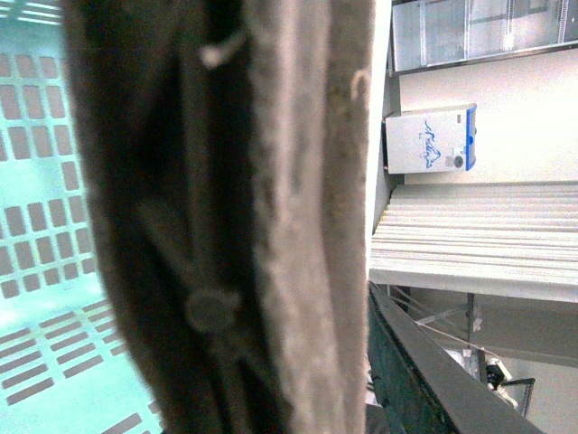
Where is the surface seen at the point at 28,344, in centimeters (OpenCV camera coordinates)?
(-19.8, 10.1, 25.2)

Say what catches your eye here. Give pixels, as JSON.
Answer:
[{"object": "blurred brown-grey band", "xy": [226, 217]}]

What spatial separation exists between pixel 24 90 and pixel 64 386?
20.6cm

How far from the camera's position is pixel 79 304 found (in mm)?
278

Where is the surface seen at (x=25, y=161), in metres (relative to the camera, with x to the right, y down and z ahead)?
(-0.193, -0.033, 0.247)

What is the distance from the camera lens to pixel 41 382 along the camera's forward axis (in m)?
0.243

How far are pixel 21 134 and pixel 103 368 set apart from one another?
17.4 cm

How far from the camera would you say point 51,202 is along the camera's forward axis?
10.36 inches

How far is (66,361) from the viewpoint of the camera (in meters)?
0.251

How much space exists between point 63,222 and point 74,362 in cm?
10.5

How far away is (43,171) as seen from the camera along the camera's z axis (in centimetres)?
25.5

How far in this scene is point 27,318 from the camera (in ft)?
0.847

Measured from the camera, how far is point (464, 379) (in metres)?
0.064

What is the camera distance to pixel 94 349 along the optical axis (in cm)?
25.7
